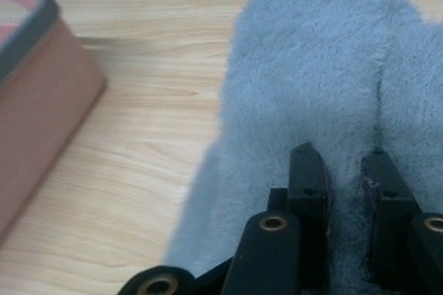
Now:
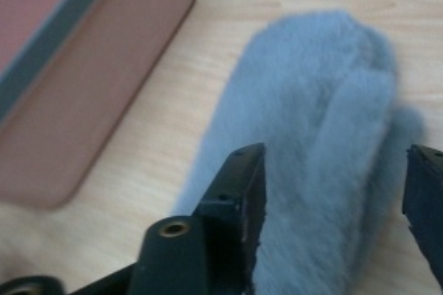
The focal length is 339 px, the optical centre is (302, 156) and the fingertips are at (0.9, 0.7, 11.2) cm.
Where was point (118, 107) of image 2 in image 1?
[16, 203]
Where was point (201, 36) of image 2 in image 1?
[113, 124]
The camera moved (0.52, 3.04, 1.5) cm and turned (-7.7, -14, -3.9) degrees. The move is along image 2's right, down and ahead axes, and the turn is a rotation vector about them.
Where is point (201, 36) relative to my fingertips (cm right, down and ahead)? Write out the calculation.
In image 1: (113, 124)
Lens distortion: small
Corrected for the turn = (113, 124) rotated by (7.7, 14, 3.9) degrees = (211, 73)
Disparity in y = 73 - 36 = 37 px
Pixels from centre = 73 - 156 = -83 px
Depth = (focal length * move down - pixels from centre * move ahead) / disparity = (339 * 3.04 - (-83) * 1.5) / 37 = (1030.56 - (-124.5)) / 37 = 1155.06 / 37 = 31.2 cm
Right of the camera = (x - centre x) * depth / focal length = (201 - 302) * 31.2 / 339 = -9.3 cm
Down from the camera = (y - centre y) * depth / focal length = (36 - 156) * 31.2 / 339 = -11.0 cm
Offset = (right, down, depth) - fingertips = (-9.3, -11.0, 31.2) - (0.9, 0.7, 11.2) = (-10.2, -11.7, 20.0) cm
Would closing now pinch that exact spot? no
